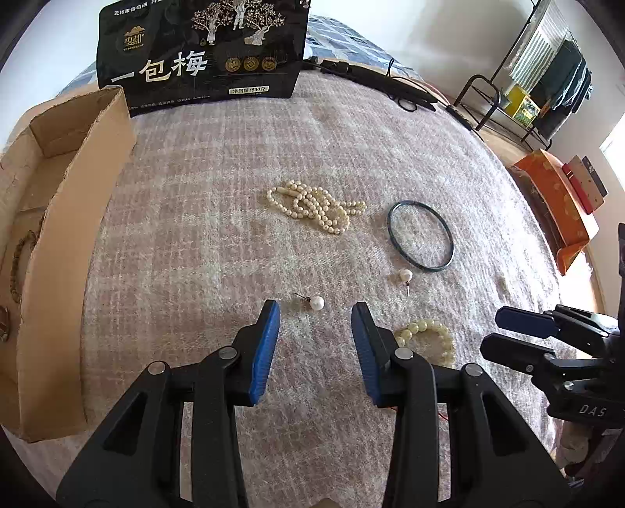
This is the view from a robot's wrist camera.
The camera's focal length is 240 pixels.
How far is the spot at pixel (177, 305) from where the picture was taken? Answer: 12.2 cm
I wonder if the spot at pixel (490, 139) is further away from the camera than the spot at pixel (359, 157). Answer: Yes
Would you say the spot at pixel (288, 172) or the spot at pixel (237, 346) is farther from the camera? Answer: The spot at pixel (288, 172)
Checking: how far is the spot at pixel (138, 135) from my camera right now? Answer: 17.6 cm
Where along the depth axis is the spot at pixel (250, 252), counting from the camera? Answer: 14.9 cm
